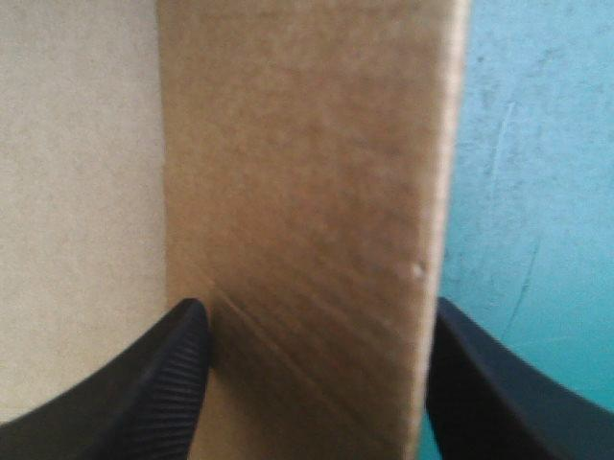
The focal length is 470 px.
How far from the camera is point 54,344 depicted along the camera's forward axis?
18.7 centimetres

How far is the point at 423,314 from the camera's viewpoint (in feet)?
0.244

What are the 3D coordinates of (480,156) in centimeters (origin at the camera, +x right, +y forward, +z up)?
(6.0, 16.4, 1.8)

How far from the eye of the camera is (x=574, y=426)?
0.067 metres

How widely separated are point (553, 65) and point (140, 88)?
5.48 inches

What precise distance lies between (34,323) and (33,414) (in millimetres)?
132

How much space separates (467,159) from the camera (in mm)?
165

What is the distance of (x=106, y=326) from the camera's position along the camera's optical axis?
185 mm

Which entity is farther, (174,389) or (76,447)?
(174,389)

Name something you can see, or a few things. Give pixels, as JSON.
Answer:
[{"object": "upright wall", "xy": [307, 192]}]

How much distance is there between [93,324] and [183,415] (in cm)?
10.0

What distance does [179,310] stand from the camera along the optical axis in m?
0.110

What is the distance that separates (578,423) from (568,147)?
118 mm

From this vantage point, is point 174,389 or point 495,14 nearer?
point 174,389

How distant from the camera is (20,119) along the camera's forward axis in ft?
0.558

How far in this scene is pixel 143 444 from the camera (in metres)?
0.079

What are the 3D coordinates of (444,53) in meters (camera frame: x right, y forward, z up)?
(0.019, 0.067, 0.022)

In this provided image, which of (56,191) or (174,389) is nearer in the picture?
(174,389)
